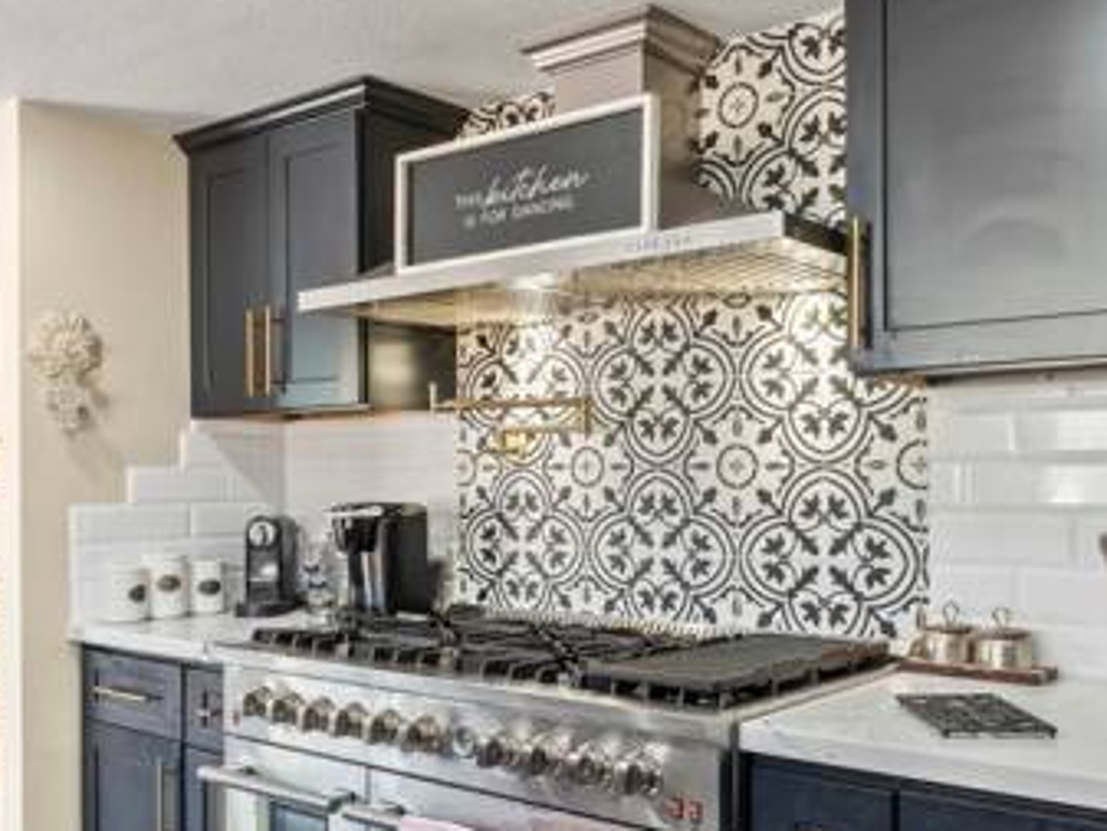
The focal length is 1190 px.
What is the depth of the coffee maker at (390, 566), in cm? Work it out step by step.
Endpoints: (384, 501), (384, 616)
Actual span ≈ 30.4 cm
Span in pixels = 616 − 501 = 115 px
Depth = focal length × actual span ÷ span in pixels = 1190 × 30.4 ÷ 115 = 314.6 cm
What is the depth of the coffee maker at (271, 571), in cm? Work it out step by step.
Endpoints: (272, 513), (271, 616)
Actual span ≈ 30.2 cm
Span in pixels = √((272 − 271)² + (616 − 513)²) = 103 px
Depth = focal length × actual span ÷ span in pixels = 1190 × 30.2 ÷ 103 = 348.9 cm
